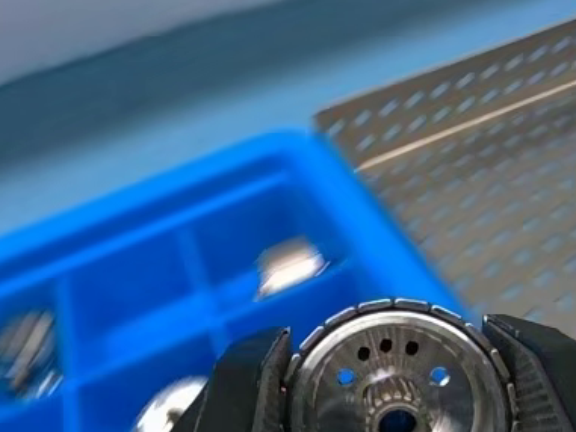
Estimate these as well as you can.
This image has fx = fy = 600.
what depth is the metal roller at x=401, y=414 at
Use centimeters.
approximately 9.1 centimeters
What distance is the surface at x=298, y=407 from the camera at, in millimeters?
approximately 93 millimeters
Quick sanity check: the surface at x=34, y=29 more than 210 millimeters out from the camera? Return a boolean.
true
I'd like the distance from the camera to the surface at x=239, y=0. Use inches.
approximately 18.8 inches
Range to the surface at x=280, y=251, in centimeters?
approximately 24.1 centimeters
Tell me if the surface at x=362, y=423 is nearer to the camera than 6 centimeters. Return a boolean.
false
